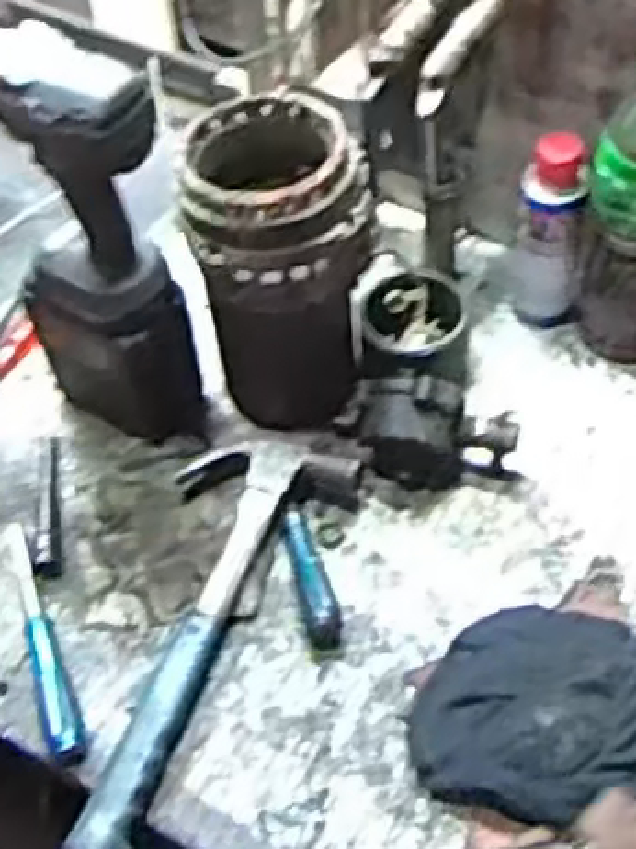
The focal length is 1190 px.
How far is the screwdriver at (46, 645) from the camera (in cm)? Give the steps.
Edge pixels: (19, 523), (70, 768)
Actual size across the view ≈ 17.6 cm
Apparent size = √((70 − 19)² + (768 − 523)²) = 250 px
Depth = focal length × actual size ÷ apparent size = 1190 × 17.6 ÷ 250 = 83.8 cm
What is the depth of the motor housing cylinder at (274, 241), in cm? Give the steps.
Edge pixels: (255, 96), (317, 430)
Actual size across the view ≈ 25.6 cm
Apparent size = √((317 − 255)² + (430 − 96)²) = 340 px
Depth = focal length × actual size ÷ apparent size = 1190 × 25.6 ÷ 340 = 89.6 cm
